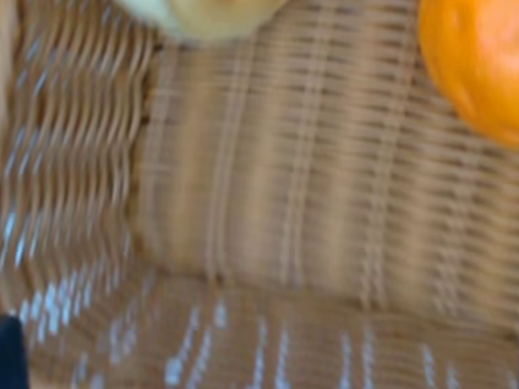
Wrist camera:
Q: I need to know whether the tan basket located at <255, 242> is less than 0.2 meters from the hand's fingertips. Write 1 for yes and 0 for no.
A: 1
